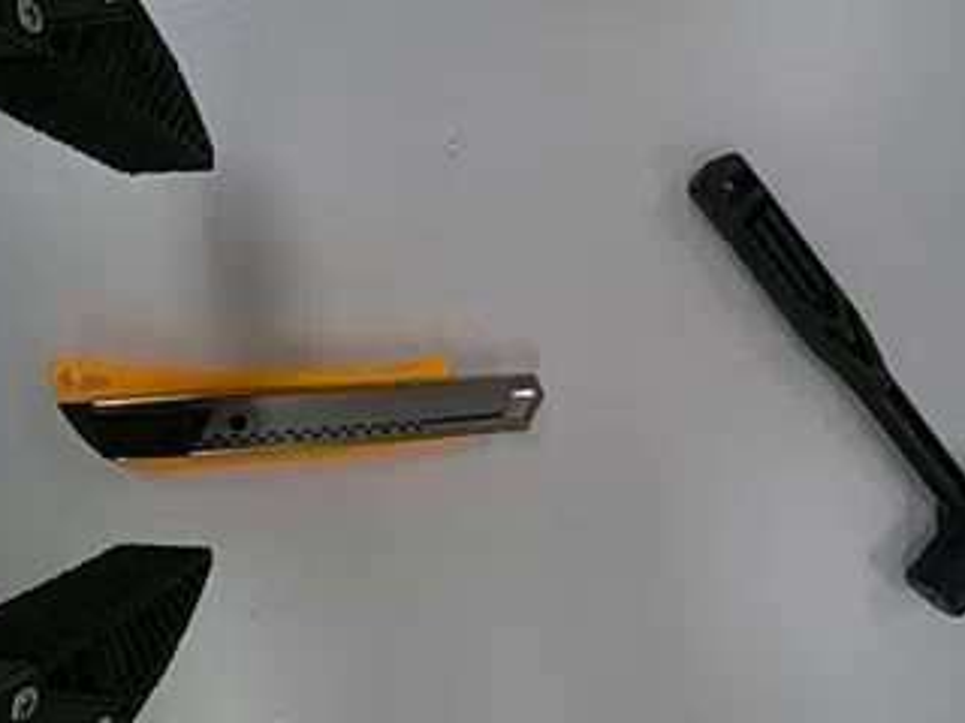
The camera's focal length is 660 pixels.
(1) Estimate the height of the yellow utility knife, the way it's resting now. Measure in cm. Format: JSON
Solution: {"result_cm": 2.1}
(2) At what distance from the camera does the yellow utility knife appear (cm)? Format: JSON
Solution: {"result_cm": 19.5}
